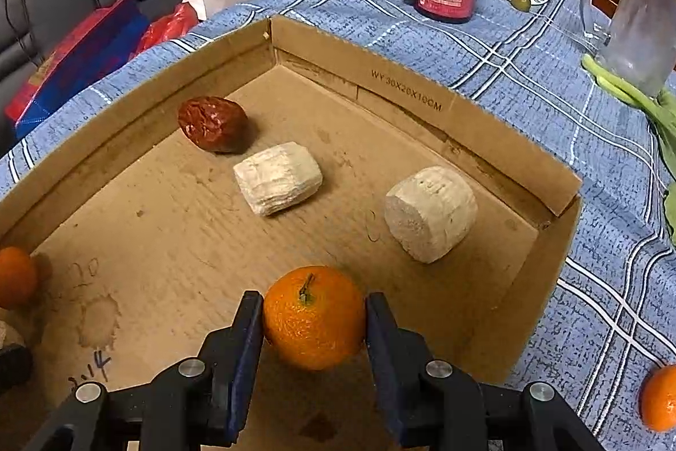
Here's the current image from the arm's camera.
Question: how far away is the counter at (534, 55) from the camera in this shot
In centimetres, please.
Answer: 23.3 cm.

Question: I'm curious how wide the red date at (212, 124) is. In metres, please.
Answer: 0.029 m.

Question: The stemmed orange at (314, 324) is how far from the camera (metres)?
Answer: 0.102 m.

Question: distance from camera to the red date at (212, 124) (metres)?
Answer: 0.162 m.

